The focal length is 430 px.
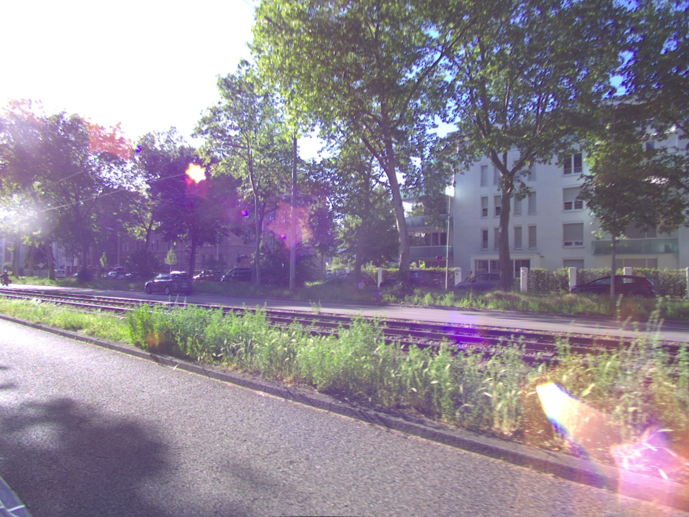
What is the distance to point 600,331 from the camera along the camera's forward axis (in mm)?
10876

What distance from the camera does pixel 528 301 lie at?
60.3 feet

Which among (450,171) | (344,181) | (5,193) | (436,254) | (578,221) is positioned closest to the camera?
(450,171)

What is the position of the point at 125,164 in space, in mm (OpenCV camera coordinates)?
(-23280, -9697, 44419)

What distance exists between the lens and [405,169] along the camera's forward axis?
2869 cm

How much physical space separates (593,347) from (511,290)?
15088 millimetres

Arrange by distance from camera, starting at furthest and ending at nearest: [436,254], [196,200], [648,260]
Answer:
[436,254], [196,200], [648,260]

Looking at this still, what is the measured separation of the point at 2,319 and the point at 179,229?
88.0ft

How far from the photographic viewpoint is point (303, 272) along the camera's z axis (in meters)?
32.5

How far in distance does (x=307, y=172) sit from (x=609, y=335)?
89.8 ft

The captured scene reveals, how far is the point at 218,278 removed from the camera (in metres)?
38.2

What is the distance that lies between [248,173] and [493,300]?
18.7m

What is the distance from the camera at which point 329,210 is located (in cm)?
3220

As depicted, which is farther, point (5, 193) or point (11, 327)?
point (5, 193)

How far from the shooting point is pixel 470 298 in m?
21.1

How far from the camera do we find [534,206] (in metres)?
38.0

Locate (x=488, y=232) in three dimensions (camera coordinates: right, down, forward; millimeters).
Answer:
(13145, -2383, 40257)

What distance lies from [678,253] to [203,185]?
42.6 meters

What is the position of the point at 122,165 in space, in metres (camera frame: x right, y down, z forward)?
(-23.25, -9.43, 43.76)

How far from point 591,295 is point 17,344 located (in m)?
20.1

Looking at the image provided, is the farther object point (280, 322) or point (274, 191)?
point (274, 191)

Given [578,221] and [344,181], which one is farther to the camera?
[578,221]

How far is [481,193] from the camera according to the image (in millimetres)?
40658
